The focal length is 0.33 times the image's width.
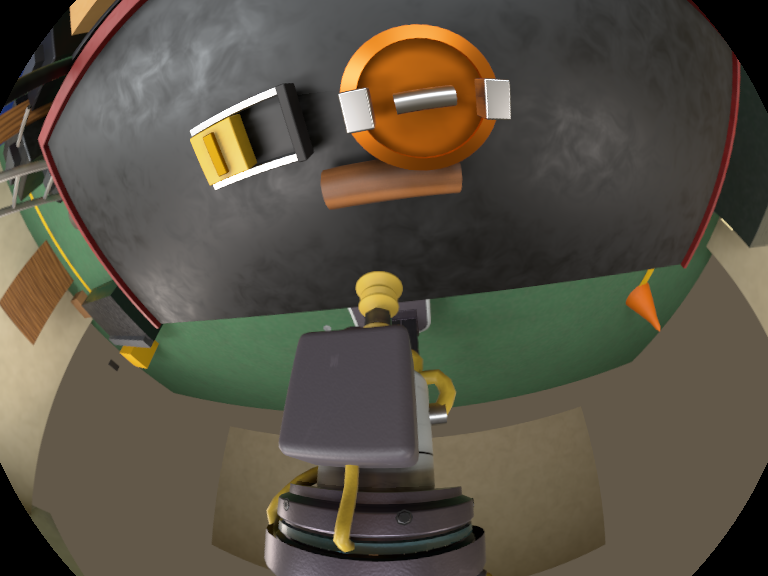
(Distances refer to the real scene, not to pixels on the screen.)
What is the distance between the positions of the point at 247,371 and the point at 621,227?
348.8cm

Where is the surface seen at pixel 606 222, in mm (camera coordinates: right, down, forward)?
(435, -128, 351)

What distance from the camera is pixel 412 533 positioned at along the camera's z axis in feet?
0.124

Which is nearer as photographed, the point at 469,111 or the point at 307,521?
the point at 307,521

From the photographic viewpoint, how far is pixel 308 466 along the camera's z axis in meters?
5.063

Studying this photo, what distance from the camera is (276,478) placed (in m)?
4.833

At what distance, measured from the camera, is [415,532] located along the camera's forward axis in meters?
0.038

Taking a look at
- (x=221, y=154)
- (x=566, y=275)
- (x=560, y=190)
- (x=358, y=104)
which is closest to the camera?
(x=358, y=104)

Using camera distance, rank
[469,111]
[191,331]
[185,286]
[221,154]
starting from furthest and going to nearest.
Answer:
[191,331], [185,286], [221,154], [469,111]

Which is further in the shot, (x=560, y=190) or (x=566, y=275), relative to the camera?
(x=566, y=275)

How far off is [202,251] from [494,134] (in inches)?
21.51

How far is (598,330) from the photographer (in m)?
2.158

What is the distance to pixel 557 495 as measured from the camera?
340.2 cm

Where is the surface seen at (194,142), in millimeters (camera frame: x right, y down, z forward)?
(-245, -188, 225)

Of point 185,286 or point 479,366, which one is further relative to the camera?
point 479,366

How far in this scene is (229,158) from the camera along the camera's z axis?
25.0 centimetres

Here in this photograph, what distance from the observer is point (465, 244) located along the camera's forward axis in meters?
0.409

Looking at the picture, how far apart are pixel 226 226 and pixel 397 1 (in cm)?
42.9

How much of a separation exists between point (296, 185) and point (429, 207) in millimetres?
200

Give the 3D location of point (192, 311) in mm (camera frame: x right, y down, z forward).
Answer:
(-522, 64, 554)

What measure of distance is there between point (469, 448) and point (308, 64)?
254.61 inches

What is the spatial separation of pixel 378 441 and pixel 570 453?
715.8 centimetres

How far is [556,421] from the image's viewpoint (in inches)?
184.86
